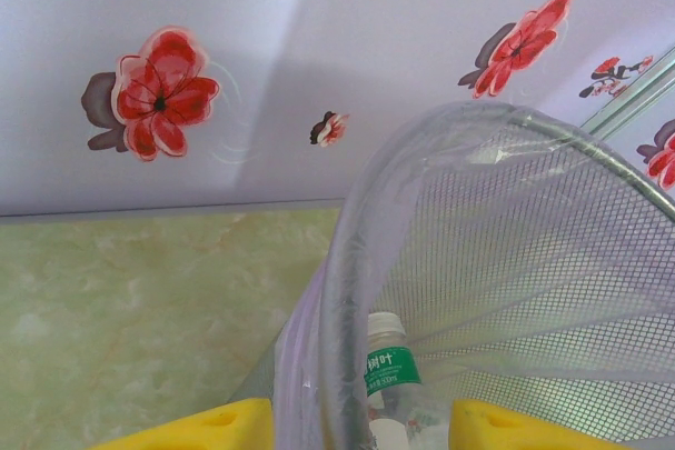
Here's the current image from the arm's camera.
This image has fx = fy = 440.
gripper line to the bottle, vertical (wrist cam)	19 cm down.
gripper tip distance to the green-and-white label located at (391, 367)	22 cm.
depth to the bottle	32 cm.
